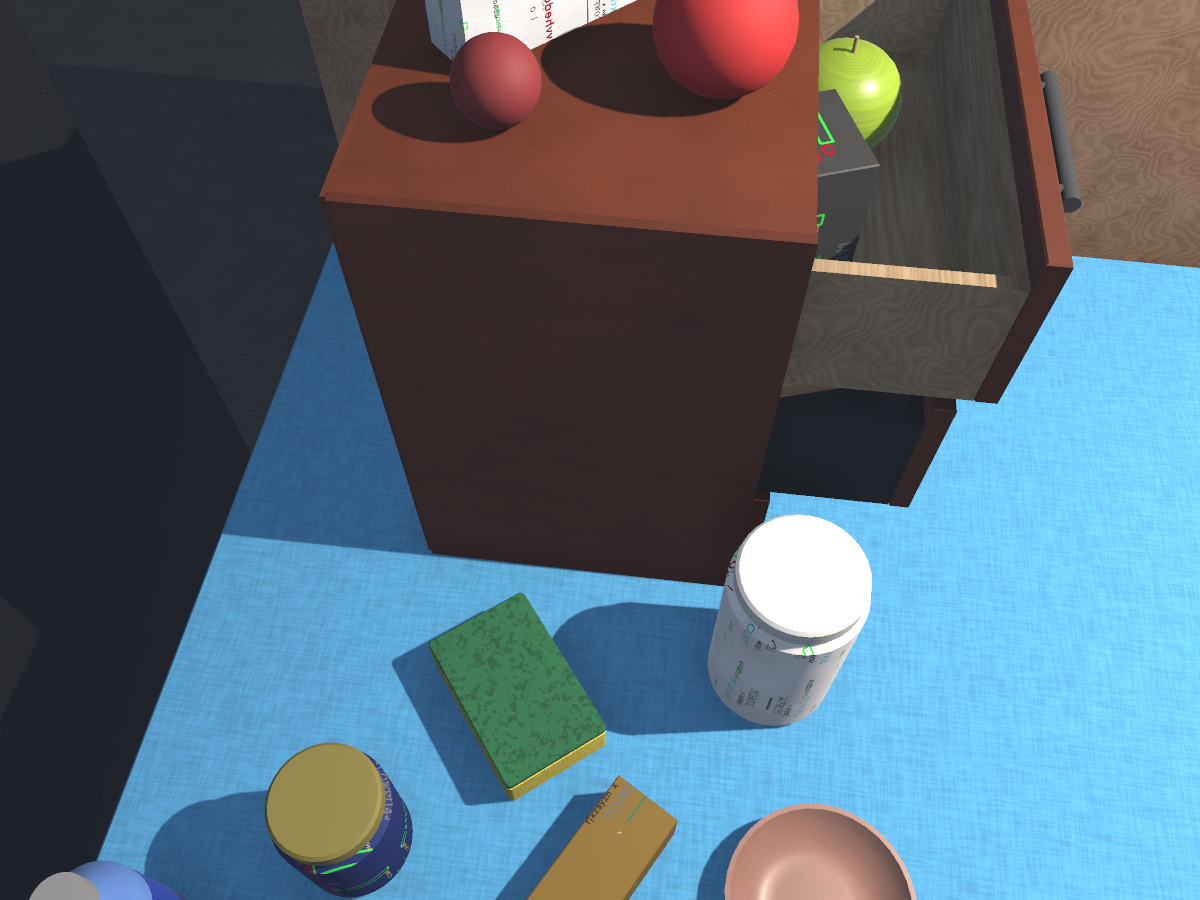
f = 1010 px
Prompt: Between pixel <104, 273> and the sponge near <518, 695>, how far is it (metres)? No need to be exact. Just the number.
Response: 0.68

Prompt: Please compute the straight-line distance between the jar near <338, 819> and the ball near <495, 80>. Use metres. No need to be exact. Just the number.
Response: 0.39

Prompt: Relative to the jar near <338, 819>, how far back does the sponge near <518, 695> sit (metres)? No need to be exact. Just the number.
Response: 0.10

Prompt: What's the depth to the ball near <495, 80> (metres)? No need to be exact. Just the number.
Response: 0.45

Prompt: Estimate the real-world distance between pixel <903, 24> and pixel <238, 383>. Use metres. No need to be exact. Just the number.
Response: 1.28

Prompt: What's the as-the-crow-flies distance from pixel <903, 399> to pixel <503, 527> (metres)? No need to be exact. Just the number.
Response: 0.28

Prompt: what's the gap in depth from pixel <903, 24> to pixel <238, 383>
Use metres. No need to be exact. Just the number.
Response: 0.99

